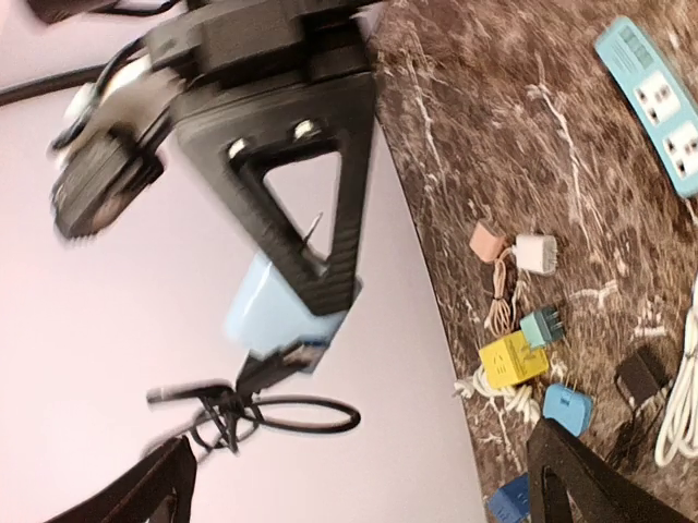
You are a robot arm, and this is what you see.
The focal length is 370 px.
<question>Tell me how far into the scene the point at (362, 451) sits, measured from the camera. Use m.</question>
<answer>0.579</answer>
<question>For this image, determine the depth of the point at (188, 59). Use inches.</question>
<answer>3.4</answer>
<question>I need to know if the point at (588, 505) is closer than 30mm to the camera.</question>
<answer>no</answer>
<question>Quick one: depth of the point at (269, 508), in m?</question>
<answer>0.517</answer>
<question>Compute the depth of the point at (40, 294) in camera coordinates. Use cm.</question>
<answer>51.8</answer>
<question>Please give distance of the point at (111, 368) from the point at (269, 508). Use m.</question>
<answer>0.347</answer>
